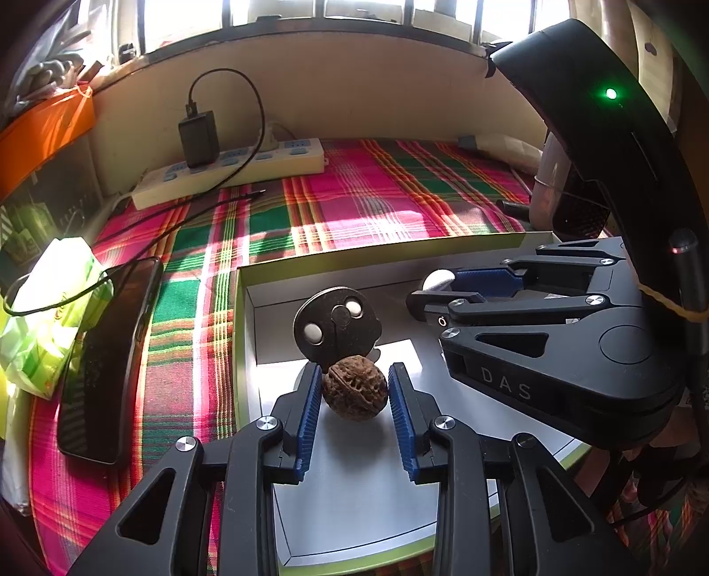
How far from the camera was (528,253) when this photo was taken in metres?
0.194

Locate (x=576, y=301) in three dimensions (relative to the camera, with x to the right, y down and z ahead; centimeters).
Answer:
(7.4, 0.0, 6.9)

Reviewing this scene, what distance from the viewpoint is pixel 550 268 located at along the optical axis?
0.115m

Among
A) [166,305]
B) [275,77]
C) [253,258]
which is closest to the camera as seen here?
[166,305]

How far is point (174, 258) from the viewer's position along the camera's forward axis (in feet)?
0.642

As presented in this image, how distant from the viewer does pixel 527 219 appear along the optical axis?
0.851ft

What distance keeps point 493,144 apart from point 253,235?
0.412 meters

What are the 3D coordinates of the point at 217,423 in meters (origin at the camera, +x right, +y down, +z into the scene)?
(-0.070, 0.063, 0.117)

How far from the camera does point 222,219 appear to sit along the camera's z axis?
0.232 m

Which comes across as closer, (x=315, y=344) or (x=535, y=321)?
(x=535, y=321)

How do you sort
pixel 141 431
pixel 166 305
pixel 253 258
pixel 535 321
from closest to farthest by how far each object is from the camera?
pixel 535 321 < pixel 141 431 < pixel 166 305 < pixel 253 258

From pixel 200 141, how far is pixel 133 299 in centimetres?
21.0

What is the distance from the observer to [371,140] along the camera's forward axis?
15.49 inches

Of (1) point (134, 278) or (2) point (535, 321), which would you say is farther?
(1) point (134, 278)

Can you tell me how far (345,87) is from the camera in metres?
0.328

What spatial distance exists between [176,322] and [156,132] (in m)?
0.355

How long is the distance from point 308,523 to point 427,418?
0.074 meters

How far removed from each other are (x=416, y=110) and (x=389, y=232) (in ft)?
1.060

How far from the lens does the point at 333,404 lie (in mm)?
113

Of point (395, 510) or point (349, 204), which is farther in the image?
point (349, 204)

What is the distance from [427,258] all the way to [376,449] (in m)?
0.117

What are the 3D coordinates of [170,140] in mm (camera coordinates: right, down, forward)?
(-287, -250, 297)

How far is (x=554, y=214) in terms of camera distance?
0.701ft
